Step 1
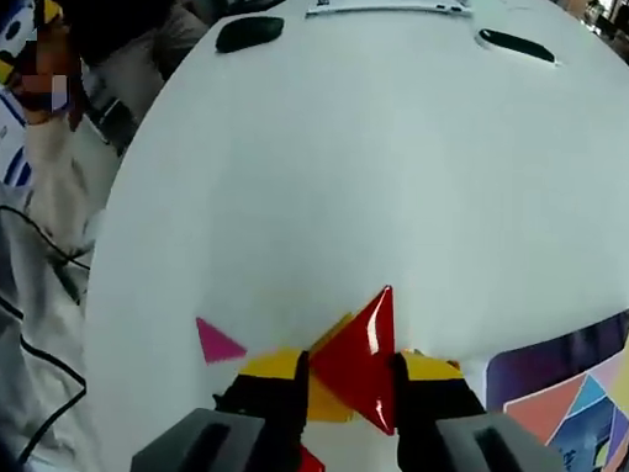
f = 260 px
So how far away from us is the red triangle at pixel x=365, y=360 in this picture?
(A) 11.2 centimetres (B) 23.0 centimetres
A

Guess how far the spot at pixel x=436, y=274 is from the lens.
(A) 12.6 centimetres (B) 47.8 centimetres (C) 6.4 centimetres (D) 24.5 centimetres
A

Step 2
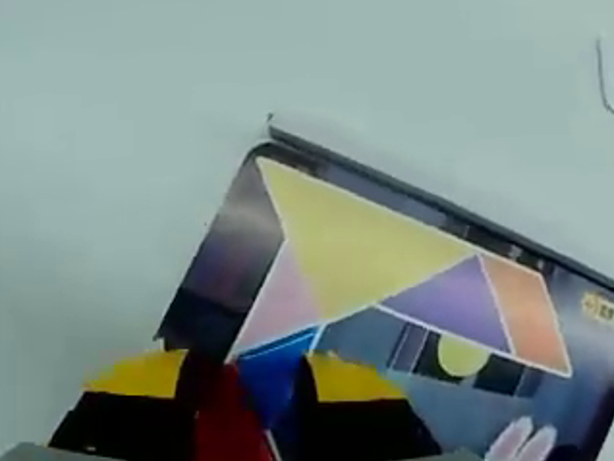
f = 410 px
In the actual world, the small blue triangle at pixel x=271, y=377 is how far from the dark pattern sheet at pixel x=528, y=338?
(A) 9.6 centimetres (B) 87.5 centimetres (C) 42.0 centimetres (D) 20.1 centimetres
A

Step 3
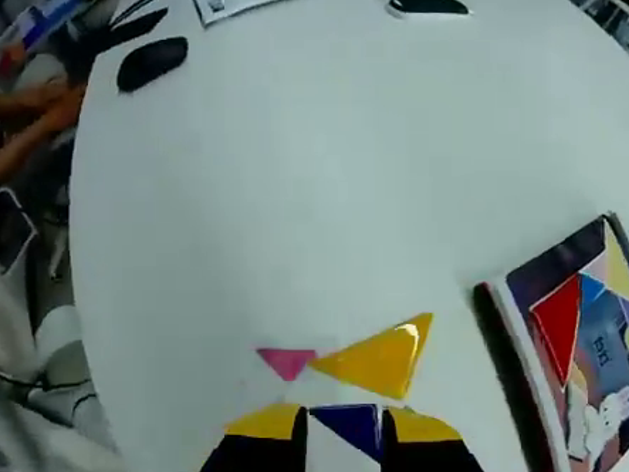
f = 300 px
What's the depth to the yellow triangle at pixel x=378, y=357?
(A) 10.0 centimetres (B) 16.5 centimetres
B

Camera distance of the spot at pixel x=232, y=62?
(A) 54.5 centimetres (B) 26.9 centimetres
B

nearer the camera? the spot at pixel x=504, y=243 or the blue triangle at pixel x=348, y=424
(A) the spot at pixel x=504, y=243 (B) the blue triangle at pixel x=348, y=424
B

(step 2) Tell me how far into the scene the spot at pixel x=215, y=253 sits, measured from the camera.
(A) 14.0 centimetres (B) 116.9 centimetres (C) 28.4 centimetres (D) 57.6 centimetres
A

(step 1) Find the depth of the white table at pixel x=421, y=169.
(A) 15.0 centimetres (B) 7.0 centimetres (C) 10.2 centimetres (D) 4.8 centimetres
A

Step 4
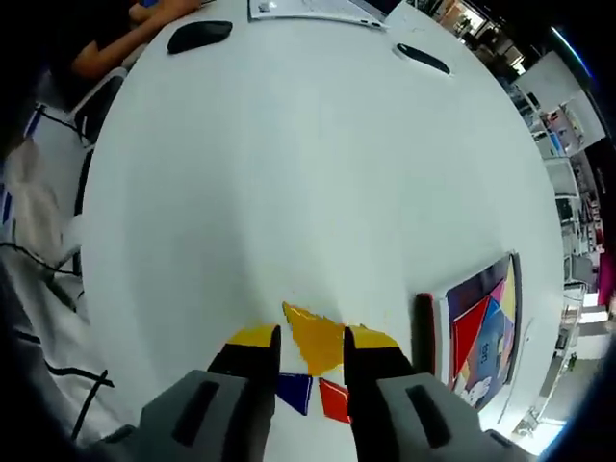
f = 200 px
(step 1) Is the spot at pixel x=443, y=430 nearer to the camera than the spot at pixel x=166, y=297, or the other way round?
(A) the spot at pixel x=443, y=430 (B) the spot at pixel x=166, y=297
A

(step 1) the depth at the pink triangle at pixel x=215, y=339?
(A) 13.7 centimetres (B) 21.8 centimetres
A

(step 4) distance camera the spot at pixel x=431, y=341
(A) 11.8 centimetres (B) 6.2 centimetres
A

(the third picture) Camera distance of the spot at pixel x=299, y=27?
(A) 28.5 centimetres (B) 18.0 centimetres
A

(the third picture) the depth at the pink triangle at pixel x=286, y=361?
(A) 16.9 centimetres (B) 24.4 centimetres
A

